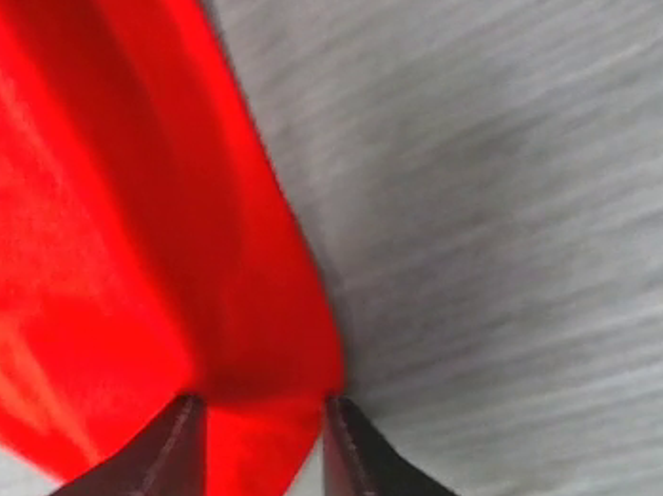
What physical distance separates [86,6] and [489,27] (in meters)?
0.071

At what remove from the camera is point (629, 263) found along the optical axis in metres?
0.124

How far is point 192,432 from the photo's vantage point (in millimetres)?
119

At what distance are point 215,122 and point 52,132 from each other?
0.031 meters

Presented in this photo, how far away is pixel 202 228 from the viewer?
0.466ft

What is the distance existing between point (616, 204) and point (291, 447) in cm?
7.8

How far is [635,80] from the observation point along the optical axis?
118 millimetres

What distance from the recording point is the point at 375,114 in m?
0.133

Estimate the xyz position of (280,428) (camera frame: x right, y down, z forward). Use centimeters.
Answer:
(-1.1, 3.7, 15.0)

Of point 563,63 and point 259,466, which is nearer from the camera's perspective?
point 563,63

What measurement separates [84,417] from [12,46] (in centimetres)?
7.8

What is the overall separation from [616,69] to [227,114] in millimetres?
65

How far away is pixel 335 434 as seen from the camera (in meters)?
0.119

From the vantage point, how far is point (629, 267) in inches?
4.89

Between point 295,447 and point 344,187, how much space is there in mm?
55

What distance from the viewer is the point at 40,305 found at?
0.515ft

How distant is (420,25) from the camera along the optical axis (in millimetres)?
127

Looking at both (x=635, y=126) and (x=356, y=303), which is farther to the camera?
(x=356, y=303)

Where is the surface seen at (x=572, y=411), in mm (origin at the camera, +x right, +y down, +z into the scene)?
(43, 29, 133)

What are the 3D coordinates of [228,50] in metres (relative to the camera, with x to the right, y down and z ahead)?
(-0.019, -0.036, 0.139)

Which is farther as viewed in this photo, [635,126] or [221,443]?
[221,443]
